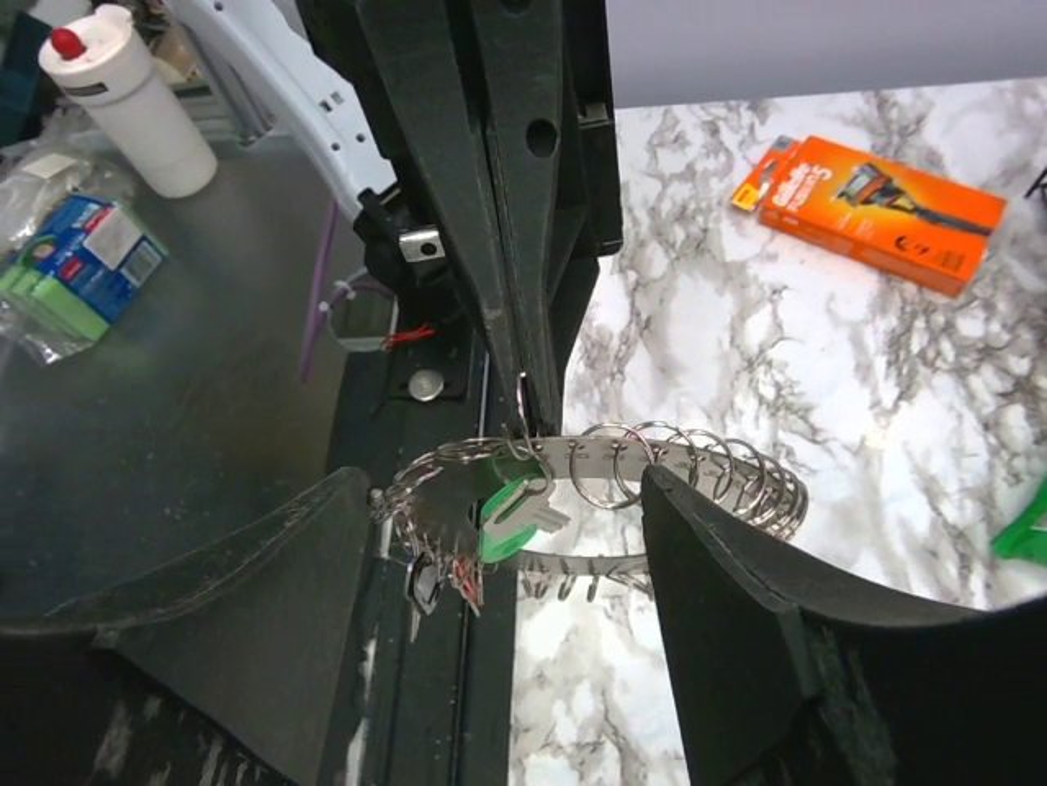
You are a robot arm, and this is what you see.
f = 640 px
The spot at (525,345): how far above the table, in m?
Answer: 0.324 m
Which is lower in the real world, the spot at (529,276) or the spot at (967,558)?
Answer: the spot at (967,558)
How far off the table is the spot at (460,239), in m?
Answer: 0.339 m
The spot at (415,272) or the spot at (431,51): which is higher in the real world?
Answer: the spot at (431,51)
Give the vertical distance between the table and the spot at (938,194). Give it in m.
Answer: 0.024 m
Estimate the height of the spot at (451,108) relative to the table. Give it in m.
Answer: 0.361 m
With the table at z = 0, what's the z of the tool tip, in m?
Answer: 0.328 m
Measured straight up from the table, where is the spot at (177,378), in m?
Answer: 0.000 m
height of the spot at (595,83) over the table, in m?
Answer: 0.339 m
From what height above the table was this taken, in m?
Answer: 0.466 m
